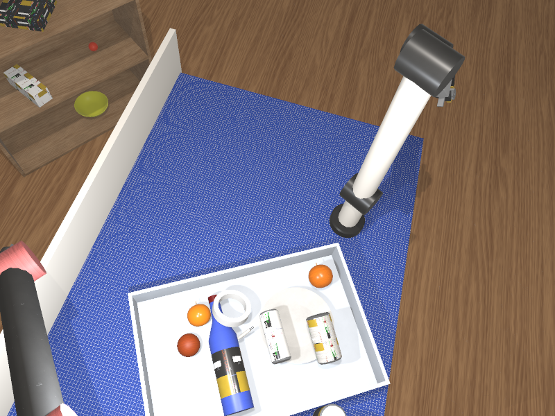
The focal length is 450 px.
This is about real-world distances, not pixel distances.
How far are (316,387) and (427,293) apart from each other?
977 millimetres

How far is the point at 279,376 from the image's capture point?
119.2 centimetres

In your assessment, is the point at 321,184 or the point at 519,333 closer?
the point at 321,184

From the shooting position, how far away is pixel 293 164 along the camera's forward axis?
150.2 centimetres

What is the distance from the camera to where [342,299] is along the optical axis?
1302 millimetres

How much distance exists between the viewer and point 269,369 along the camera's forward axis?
1.198 m

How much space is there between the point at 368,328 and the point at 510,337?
3.537ft

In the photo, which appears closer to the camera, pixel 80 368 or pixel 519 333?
pixel 80 368

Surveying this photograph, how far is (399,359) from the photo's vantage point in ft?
6.044

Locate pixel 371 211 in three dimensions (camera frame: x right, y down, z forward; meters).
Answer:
(0.304, 0.012, 1.446)

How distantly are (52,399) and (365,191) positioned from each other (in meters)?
0.827

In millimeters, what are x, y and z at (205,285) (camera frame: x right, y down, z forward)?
(-207, 221, 1279)

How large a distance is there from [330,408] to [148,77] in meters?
1.071

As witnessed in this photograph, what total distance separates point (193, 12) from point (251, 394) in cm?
225.7

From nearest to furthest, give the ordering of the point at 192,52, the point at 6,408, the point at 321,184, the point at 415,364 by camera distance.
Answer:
the point at 6,408
the point at 321,184
the point at 415,364
the point at 192,52

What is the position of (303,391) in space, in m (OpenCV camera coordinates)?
(0.069, 0.485, 1.181)

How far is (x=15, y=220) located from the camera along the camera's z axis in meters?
1.968

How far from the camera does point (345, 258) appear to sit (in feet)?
4.476

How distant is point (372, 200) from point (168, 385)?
72.1 cm

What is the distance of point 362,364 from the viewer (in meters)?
1.225

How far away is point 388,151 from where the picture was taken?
3.283 feet

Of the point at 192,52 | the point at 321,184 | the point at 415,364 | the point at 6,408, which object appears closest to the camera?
the point at 6,408

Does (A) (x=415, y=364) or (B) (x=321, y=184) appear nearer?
(B) (x=321, y=184)
